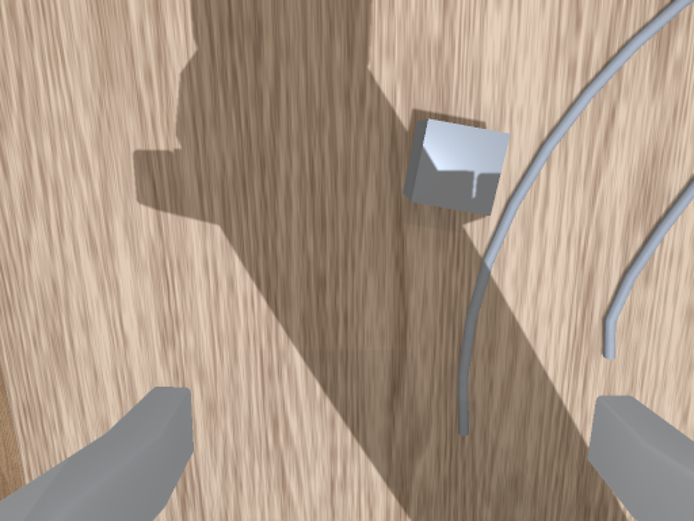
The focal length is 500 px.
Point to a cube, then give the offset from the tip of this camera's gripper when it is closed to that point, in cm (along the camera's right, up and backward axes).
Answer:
[454, 166], offset (3.4, 7.0, -9.8)

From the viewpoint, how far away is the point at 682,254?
238mm

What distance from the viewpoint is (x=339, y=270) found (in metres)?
0.24

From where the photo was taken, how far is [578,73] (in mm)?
219

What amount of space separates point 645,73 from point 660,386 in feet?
0.51

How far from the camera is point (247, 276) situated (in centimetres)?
24.2

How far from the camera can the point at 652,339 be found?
0.25m

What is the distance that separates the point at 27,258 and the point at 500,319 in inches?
9.16

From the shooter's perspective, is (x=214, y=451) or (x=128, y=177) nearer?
(x=128, y=177)

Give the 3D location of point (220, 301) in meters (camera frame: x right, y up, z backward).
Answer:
(-0.062, -0.020, -0.245)

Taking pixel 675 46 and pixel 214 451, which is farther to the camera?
pixel 214 451

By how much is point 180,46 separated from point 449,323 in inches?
7.00

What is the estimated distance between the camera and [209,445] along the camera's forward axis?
0.27 metres

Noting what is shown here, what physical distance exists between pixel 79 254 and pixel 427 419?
0.19 meters

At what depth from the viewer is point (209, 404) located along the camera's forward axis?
0.26m

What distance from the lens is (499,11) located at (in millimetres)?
213

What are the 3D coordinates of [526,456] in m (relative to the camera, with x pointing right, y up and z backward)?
(0.096, -0.105, -0.266)
